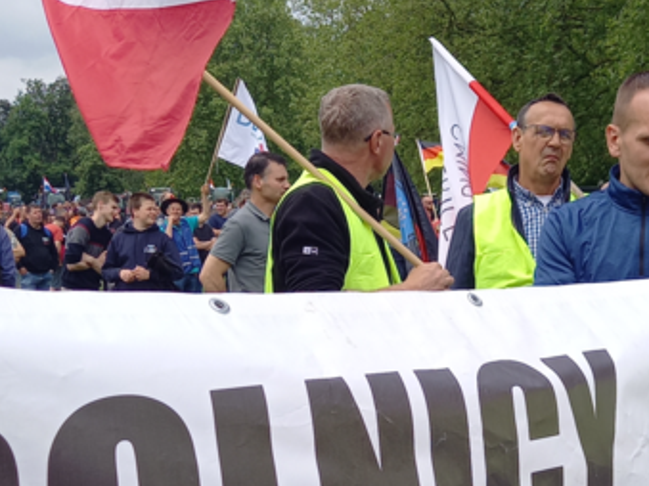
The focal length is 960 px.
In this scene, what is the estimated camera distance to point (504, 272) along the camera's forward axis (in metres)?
3.84

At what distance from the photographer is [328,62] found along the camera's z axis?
30974mm

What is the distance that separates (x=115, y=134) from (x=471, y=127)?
362cm

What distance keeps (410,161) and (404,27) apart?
431cm

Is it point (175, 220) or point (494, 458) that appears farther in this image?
point (175, 220)

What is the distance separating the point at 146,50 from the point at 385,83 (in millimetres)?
24055

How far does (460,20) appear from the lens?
2565 centimetres

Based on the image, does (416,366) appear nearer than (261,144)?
Yes

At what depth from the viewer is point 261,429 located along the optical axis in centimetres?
181

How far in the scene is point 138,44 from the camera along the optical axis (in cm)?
305

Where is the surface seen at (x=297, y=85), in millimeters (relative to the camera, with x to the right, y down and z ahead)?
(-1193, -7220, 44554)

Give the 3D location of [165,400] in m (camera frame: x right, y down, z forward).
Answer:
(-0.28, 0.28, 1.74)

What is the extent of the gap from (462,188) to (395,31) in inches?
817

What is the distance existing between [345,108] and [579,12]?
22.5 meters

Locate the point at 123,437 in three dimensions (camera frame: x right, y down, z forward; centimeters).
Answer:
(-34, 33, 169)

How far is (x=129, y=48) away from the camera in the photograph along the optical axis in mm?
3045

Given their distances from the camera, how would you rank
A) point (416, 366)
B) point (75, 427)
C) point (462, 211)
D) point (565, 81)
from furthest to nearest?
point (565, 81)
point (462, 211)
point (416, 366)
point (75, 427)

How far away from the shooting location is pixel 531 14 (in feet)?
80.5

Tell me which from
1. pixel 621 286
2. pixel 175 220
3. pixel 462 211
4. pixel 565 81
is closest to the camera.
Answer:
pixel 621 286

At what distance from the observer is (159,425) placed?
5.67 feet

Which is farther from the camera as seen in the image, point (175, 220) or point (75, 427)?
point (175, 220)

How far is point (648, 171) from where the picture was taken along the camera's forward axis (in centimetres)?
278

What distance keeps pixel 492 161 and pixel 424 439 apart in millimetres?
4357
